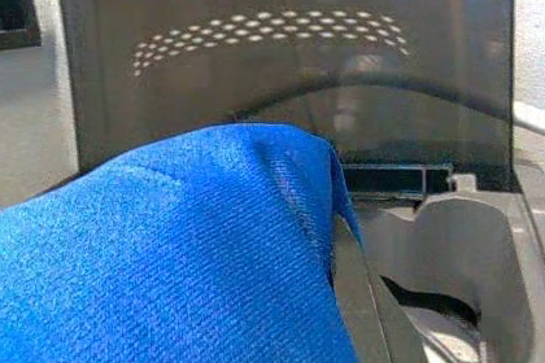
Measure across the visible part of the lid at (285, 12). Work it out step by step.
True size ≈ 40.5 cm
Opposite edges: (62, 10), (509, 14)
Size in pixels = √((509 − 62)² + (14 − 10)²) = 447 px
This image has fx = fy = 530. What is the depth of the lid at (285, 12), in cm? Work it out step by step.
Depth = focal length × true size / size in pixels = 530 × 40.5 / 447 = 48.0 cm
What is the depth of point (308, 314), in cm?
6.8
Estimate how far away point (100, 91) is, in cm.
54.3
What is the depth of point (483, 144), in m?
0.408
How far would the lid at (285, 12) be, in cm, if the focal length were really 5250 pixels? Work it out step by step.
Depth = focal length × true size / size in pixels = 5250 × 40.5 / 447 = 475.7 cm
